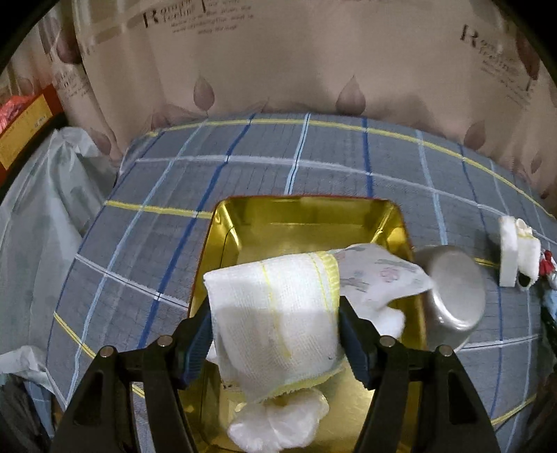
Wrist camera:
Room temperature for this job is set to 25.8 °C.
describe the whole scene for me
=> A black gripper holds a bundled white cloth with yellowish stripes over a gold-coloured open container that has more white crumpled material in it. The container sits on a grey-blue striped cloth, with a shiny metal object to its right. Pale fabric with a leaf-like print hangs along the back.
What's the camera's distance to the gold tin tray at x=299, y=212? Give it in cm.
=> That's 20.7cm.
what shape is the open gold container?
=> Rectangular with rounded corners
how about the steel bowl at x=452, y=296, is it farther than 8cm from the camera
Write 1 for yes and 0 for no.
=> 1
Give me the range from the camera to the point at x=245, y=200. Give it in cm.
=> About 19.6cm from the camera.
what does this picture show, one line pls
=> A black gripper is holding a white cloth bundle above a gold container on a striped table covering.
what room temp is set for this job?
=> The room temperature is set to 25.8 °C.
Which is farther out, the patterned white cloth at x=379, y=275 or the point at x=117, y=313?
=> The point at x=117, y=313 is the more distant one.
